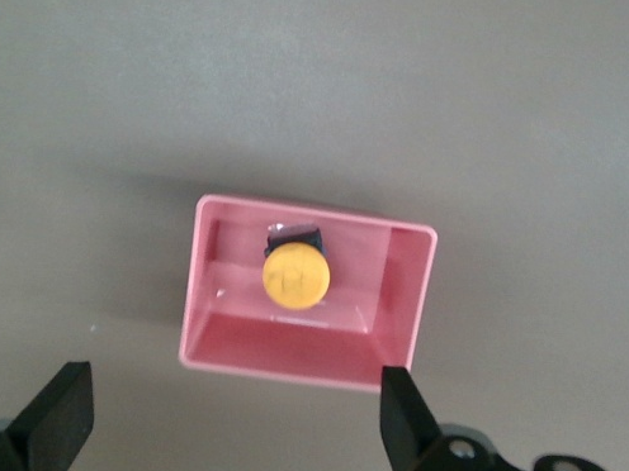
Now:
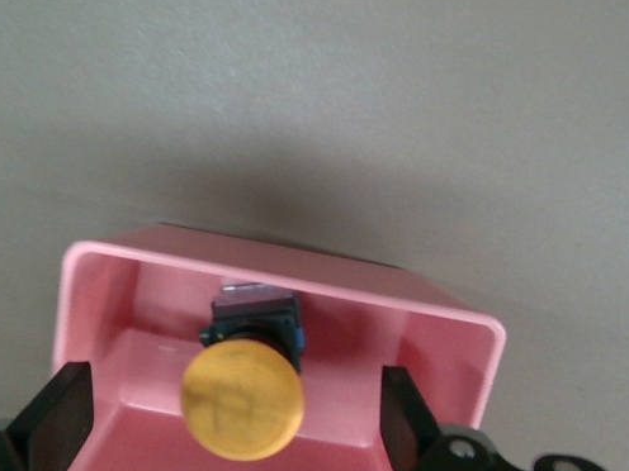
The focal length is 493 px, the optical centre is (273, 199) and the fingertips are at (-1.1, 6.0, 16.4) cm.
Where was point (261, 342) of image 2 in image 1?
[304, 244]
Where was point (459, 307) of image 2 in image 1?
[411, 223]
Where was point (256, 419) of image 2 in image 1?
[305, 283]
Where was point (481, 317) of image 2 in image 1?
[423, 226]
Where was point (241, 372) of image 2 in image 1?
[295, 258]
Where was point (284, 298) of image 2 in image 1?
[312, 231]
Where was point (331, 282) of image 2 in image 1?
[342, 213]
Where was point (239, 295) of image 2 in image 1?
[285, 231]
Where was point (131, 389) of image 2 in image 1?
[215, 298]
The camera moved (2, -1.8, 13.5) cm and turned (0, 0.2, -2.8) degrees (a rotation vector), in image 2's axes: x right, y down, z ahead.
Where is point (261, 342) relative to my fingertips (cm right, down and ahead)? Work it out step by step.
In image 1: (304, 244)
Lens distortion: small
Without the rotation = (304, 244) rotated by (0, -0.2, 2.8) degrees = (300, 245)
Shift in y = 245 - 342 = -97 px
Pixels from centre = 245 - 199 = 46 px
Depth = (focal length * move down - pixels from centre * move ahead) / shift = (493 * (-1.8) - 46 * 13.5) / (-97) = (-887.4 - 621) / (-97) = -1508.4 / (-97) = 15.6 cm
Right of the camera = (x - centre x) * depth / focal length = (261 - 273) * 15.6 / 493 = -0.4 cm
Down from the camera = (y - centre y) * depth / focal length = (342 - 199) * 15.6 / 493 = 4.5 cm
Offset = (right, down, depth) - fingertips = (-0.4, 4.5, 15.6) - (-1.1, 6.0, 16.4) = (0.7, -1.5, -0.8) cm
Between the fingers? maybe
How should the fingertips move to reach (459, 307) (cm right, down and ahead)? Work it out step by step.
In image 1: (411, 223)
Lens distortion: small
Without the rotation = (411, 223) rotated by (0, -0.2, 2.8) degrees = (408, 230)
Shift in y = 230 - 307 = -77 px
Pixels from centre = 230 - 199 = 31 px
Depth = (focal length * move down - pixels from centre * move ahead) / shift = (493 * (-1.8) - 31 * 13.5) / (-77) = (-887.4 - 418.5) / (-77) = -1305.9 / (-77) = 17.0 cm
Right of the camera = (x - centre x) * depth / focal length = (459 - 273) * 17.0 / 493 = 6.4 cm
Down from the camera = (y - centre y) * depth / focal length = (307 - 199) * 17.0 / 493 = 3.7 cm
Offset = (right, down, depth) - fingertips = (6.4, 3.7, 17.0) - (-1.1, 6.0, 16.4) = (7.5, -2.3, 0.6) cm
Between the fingers? no
